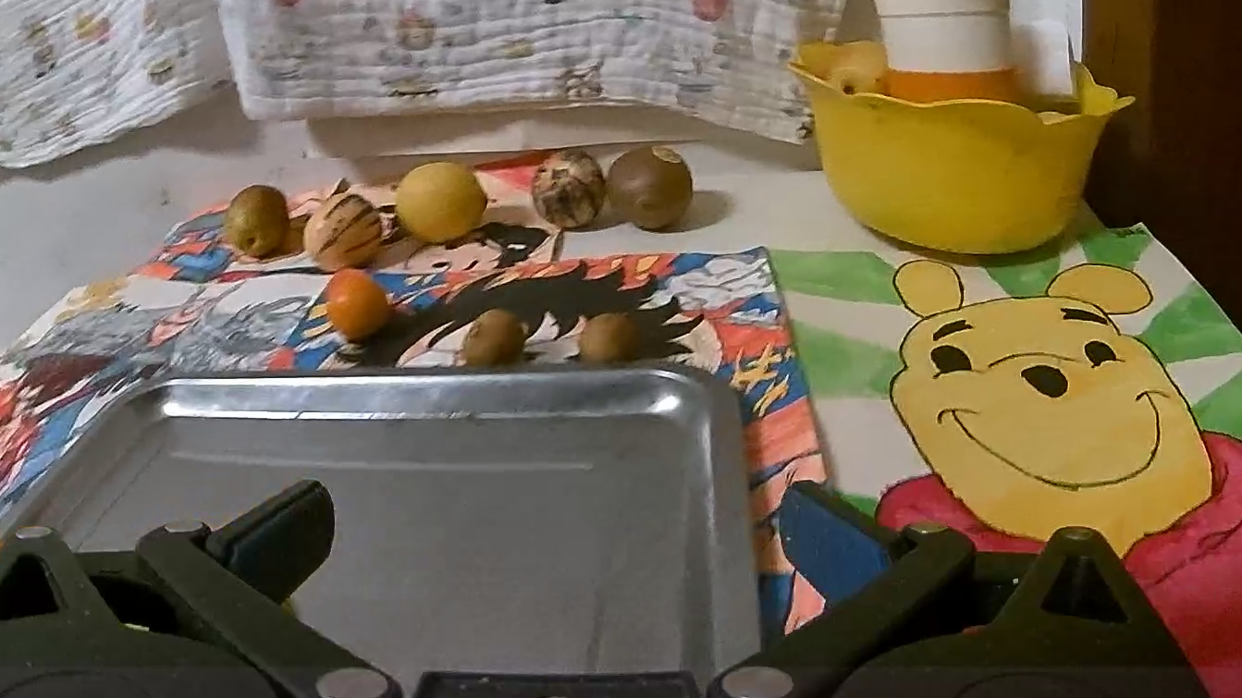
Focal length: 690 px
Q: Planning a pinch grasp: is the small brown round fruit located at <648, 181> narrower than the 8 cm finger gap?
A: Yes
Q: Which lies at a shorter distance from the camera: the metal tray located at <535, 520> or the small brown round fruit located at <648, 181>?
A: The metal tray
